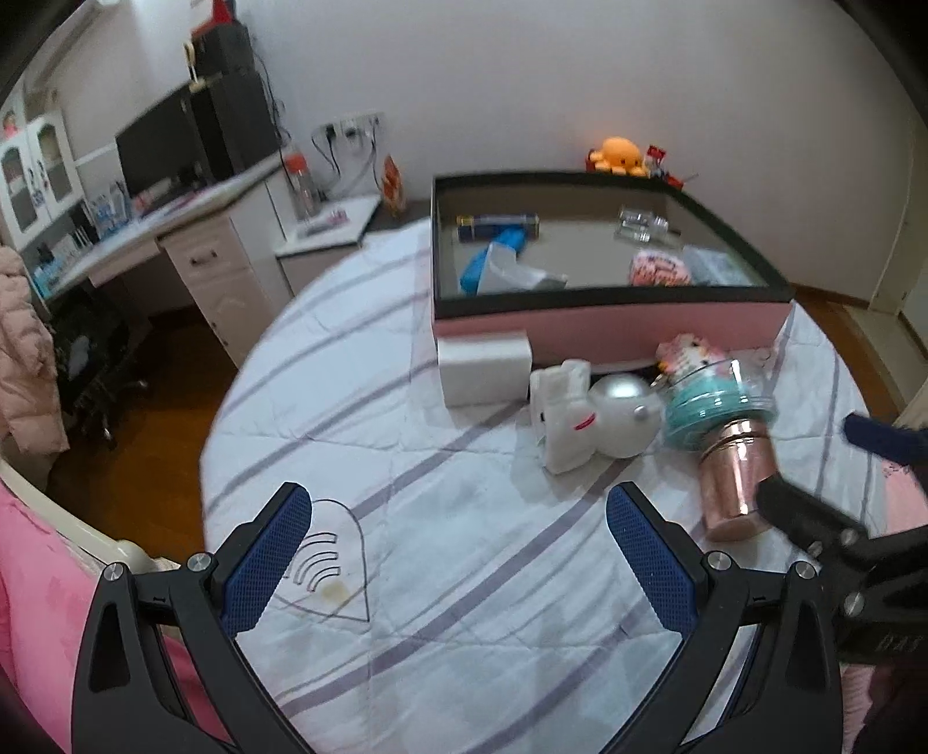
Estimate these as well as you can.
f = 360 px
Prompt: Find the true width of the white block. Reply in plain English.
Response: The white block has a width of 1.9in.

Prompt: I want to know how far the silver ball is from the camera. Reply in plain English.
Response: The range from the camera to the silver ball is 5.8in.

